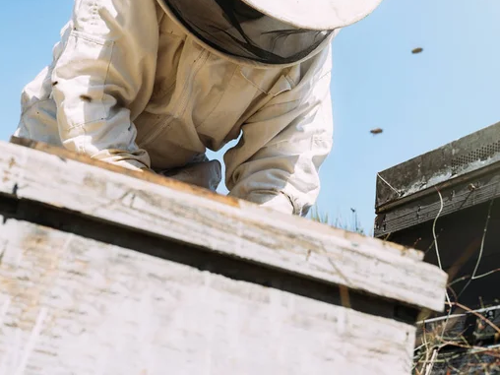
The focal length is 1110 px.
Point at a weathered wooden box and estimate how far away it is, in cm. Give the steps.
Position in the image: (449, 213)
Edges: (435, 150), (472, 307)
Apparent span = sqrt((472 - 435)**2 + (307 - 150)**2) = 161 px
Actual span ~ 26.8 cm
Distance from the camera = focal length * actual span / apparent span = 1110 * 26.8 / 161 = 184.8 cm
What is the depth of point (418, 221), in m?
1.905
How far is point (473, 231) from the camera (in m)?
1.798
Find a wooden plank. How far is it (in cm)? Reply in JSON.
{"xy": [215, 223], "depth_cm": 118.5}
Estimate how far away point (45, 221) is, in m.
1.171
